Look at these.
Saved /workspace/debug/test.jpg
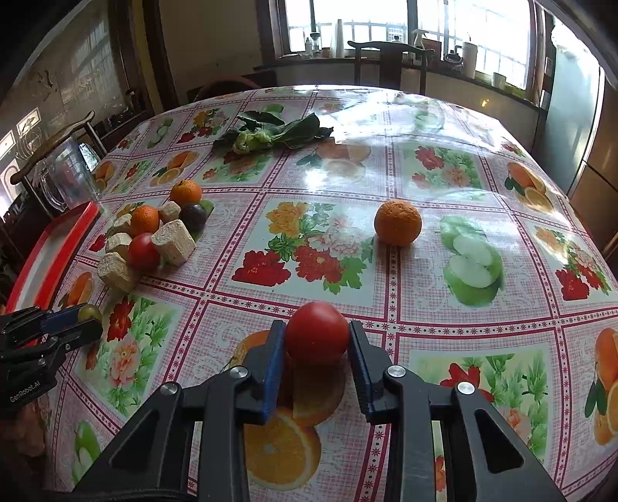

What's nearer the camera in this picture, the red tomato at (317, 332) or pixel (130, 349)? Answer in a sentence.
It looks like the red tomato at (317, 332) is nearer.

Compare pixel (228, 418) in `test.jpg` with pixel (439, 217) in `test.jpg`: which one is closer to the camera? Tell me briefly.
pixel (228, 418) in `test.jpg`

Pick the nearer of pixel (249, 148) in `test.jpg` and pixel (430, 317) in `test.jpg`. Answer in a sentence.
Pretty sure it's pixel (430, 317) in `test.jpg`.

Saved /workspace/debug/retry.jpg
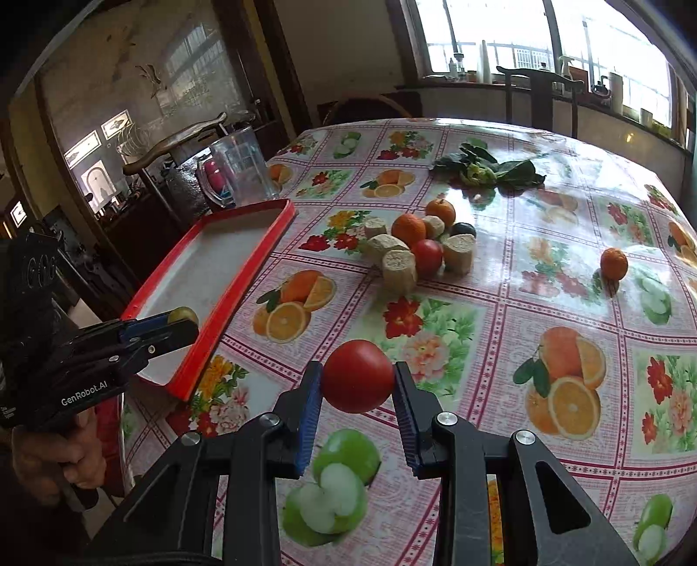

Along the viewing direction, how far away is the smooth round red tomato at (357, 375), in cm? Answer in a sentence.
I'd estimate 10.1 cm.

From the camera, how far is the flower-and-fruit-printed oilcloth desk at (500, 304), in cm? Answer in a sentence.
It's roughly 20.0 cm from the lens.

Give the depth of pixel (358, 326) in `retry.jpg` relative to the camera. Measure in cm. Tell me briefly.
About 22.0 cm.

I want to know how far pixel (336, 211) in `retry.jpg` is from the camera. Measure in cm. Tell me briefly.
Estimated at 36.3 cm.

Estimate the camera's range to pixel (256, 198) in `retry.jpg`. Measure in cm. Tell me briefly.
41.8 cm.

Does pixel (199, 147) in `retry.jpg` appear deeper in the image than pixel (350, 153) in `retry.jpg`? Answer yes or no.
yes

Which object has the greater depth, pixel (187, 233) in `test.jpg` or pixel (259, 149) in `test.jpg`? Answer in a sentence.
It's pixel (259, 149) in `test.jpg`.

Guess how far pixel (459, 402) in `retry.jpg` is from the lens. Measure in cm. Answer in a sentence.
Its depth is about 15.8 cm.

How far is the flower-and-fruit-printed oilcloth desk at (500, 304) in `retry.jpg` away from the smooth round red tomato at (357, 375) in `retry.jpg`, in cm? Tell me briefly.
About 15.7 cm.

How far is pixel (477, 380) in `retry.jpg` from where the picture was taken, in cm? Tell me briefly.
Approximately 16.4 cm.

